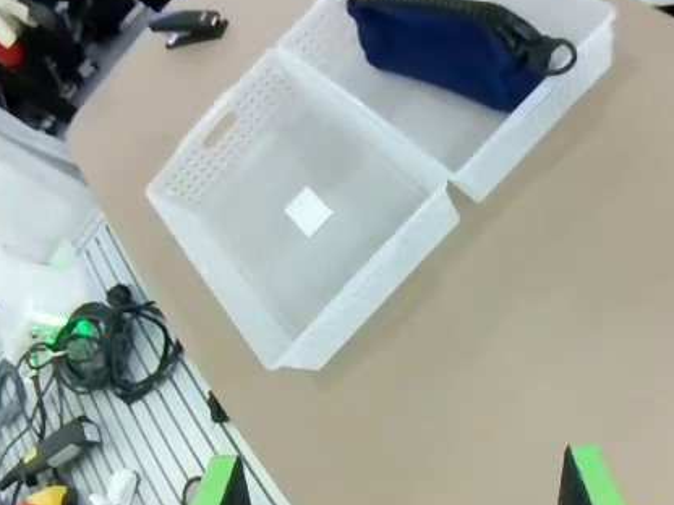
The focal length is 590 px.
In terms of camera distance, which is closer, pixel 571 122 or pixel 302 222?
pixel 571 122

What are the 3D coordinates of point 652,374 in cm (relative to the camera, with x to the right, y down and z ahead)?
(23.7, 9.0, 39.5)

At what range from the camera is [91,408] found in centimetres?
87.3

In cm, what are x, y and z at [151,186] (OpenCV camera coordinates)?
(-20.8, -7.5, 63.8)

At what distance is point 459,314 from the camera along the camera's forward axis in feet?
1.609

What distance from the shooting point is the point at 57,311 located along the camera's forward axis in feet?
3.022

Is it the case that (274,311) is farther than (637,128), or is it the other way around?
(274,311)

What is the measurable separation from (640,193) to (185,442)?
0.638m

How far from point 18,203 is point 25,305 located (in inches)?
49.20

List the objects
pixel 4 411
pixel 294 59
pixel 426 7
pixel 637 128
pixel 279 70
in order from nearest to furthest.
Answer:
1. pixel 637 128
2. pixel 426 7
3. pixel 294 59
4. pixel 279 70
5. pixel 4 411

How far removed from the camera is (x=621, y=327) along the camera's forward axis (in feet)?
1.375

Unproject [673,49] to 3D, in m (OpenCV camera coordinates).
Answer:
(0.312, -0.201, 0.475)

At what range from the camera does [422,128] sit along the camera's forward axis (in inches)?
22.78

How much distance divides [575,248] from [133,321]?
67.6cm

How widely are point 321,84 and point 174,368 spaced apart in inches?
18.16

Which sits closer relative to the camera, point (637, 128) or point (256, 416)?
point (637, 128)

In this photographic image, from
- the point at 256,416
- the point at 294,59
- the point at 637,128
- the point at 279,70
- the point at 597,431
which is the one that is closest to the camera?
the point at 597,431

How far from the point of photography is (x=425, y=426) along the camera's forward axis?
0.471 meters

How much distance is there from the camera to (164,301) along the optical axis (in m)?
0.674

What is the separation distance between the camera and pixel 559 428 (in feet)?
1.367

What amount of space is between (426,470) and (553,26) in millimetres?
429

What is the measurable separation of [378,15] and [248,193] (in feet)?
0.796

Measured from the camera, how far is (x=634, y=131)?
468 mm
